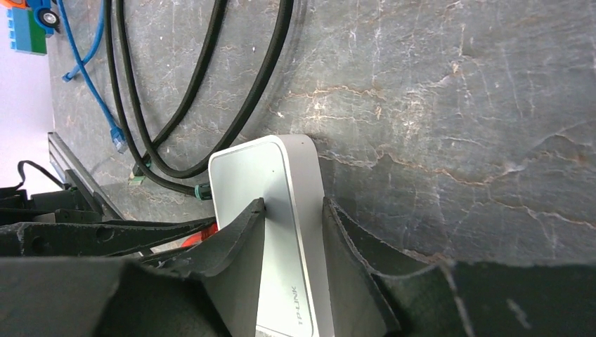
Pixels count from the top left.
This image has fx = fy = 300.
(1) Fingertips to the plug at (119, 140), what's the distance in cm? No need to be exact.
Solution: 27
